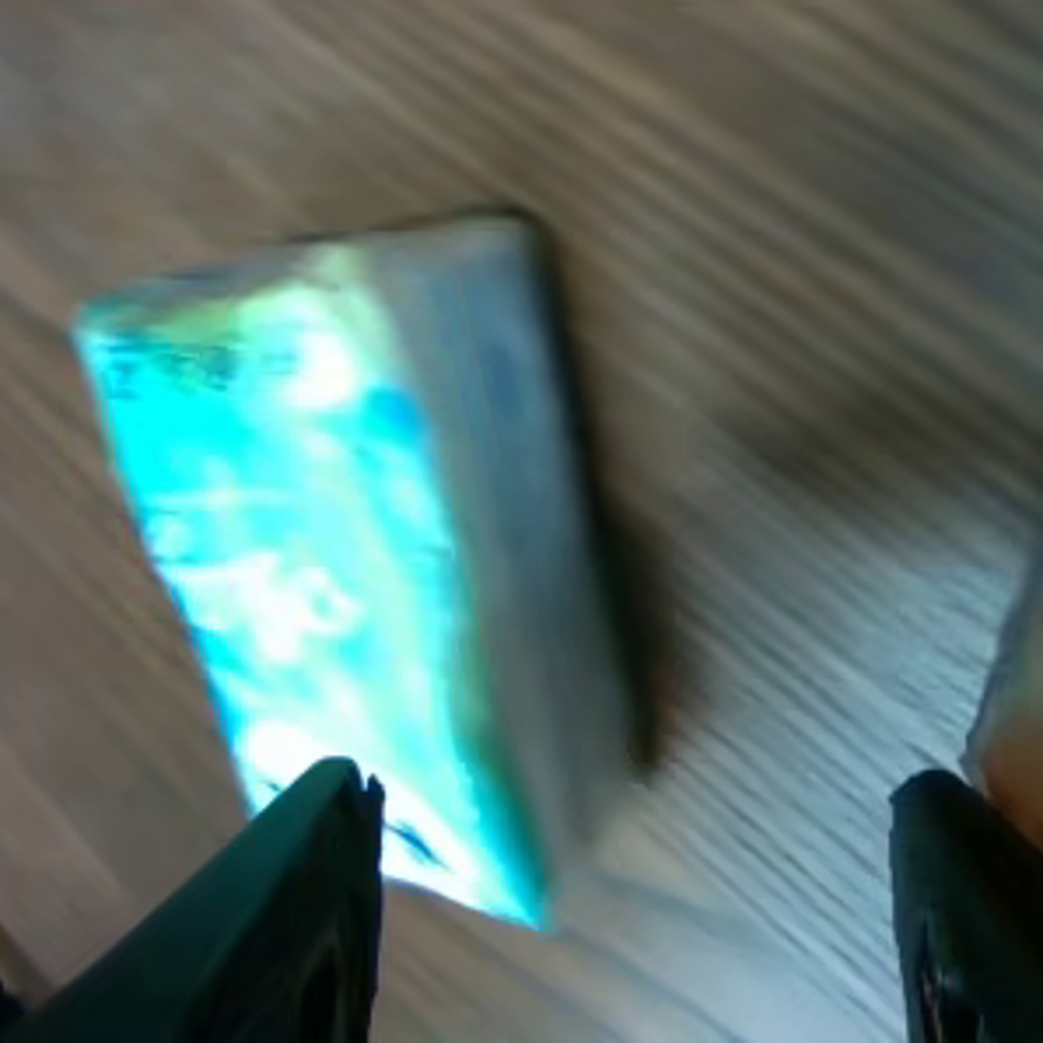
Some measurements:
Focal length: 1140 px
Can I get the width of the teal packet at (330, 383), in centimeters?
Approximately 4.6 cm
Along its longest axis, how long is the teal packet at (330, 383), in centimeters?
Approximately 7.2 cm
